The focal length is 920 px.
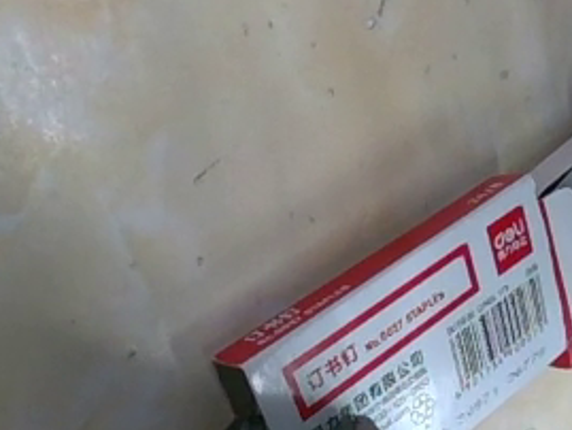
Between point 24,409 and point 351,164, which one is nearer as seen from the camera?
point 24,409

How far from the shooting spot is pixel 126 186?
0.442 feet

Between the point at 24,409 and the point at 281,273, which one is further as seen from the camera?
the point at 281,273

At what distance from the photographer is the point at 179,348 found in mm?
141

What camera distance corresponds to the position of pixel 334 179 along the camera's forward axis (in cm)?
15.8

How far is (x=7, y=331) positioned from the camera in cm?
12.5

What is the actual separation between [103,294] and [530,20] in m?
0.104

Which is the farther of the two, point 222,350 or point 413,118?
point 413,118

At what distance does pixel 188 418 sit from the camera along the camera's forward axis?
143mm

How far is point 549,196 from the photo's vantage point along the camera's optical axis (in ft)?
0.566

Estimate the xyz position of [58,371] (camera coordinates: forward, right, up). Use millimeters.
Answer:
(129, -32, -22)

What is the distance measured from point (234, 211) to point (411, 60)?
0.046m

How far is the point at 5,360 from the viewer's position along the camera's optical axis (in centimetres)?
12.5

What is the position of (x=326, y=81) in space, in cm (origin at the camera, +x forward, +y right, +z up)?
(15.6, 0.7, 2.2)

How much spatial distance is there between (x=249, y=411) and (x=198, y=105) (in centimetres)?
4.8

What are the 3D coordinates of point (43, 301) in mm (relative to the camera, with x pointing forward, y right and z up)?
(128, -34, -12)

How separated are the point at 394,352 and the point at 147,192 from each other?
49 millimetres

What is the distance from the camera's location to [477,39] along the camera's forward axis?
177mm

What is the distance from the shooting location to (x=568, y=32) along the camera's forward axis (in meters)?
0.194

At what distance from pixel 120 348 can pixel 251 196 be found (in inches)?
1.27
